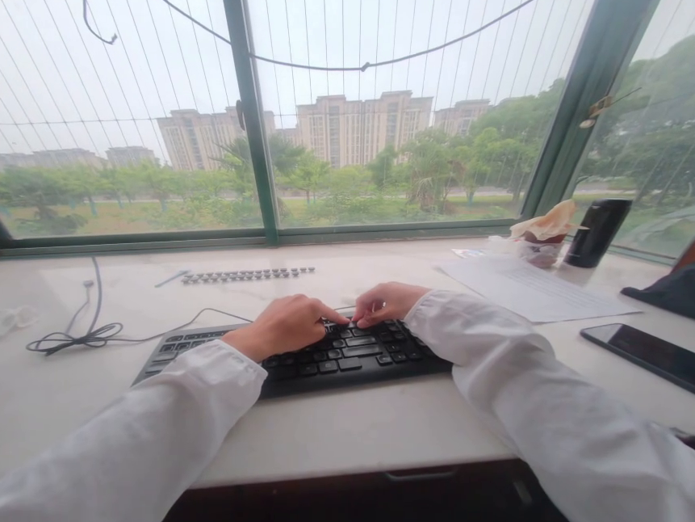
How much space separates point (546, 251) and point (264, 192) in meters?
0.769

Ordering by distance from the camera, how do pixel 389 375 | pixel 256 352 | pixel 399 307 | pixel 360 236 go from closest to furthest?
pixel 256 352
pixel 389 375
pixel 399 307
pixel 360 236

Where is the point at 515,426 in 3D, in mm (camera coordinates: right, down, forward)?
(139, 182, 218)

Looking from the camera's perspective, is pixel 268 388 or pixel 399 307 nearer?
pixel 268 388

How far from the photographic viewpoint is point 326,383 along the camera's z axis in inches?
10.71

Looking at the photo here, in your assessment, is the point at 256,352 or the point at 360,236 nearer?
the point at 256,352

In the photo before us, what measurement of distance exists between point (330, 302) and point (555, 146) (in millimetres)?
964

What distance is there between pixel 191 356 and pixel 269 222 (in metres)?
0.642

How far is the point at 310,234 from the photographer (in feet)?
2.881

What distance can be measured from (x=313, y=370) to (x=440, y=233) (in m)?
0.854

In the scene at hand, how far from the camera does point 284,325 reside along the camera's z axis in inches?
10.78

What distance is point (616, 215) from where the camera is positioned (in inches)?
23.95

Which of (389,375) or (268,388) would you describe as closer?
(268,388)

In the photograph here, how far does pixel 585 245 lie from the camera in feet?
2.154

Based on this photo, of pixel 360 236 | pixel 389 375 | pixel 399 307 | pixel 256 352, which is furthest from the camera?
pixel 360 236

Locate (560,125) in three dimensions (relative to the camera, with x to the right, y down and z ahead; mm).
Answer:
(627, -527, 817)

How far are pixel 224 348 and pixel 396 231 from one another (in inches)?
31.96

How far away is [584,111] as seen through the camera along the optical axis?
0.788 m

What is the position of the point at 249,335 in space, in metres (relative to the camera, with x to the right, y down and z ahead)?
(-0.106, 0.105, 0.255)

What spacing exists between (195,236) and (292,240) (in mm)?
1125

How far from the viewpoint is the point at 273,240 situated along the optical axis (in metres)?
0.837

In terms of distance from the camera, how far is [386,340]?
0.339 metres

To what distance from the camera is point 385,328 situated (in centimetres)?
36.5
